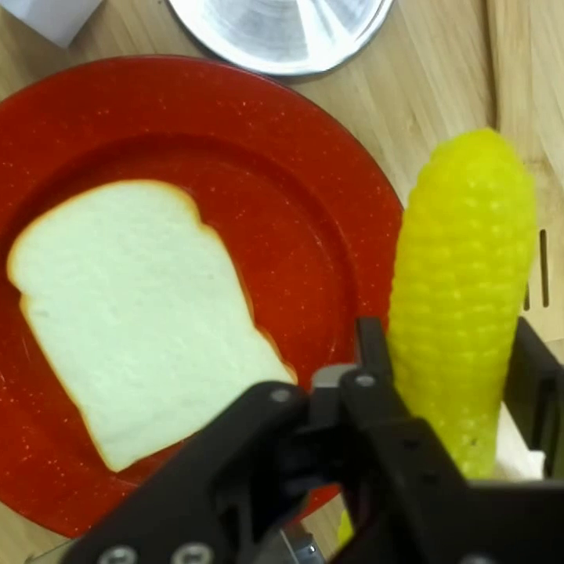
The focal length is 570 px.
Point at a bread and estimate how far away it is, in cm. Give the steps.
Pixel: (120, 267)
Endpoints: (48, 360), (231, 262)
Span in the image = √((231 - 48)² + (360 - 262)²) = 208 px
Physical span ≈ 10.4 cm
Distance from the camera = focal length · physical span / span in the image = 570 · 10.4 / 208 = 28.5 cm
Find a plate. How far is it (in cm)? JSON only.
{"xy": [175, 120], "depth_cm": 27.3}
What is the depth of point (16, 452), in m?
0.30
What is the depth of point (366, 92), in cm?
29.6
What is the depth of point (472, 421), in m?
0.15
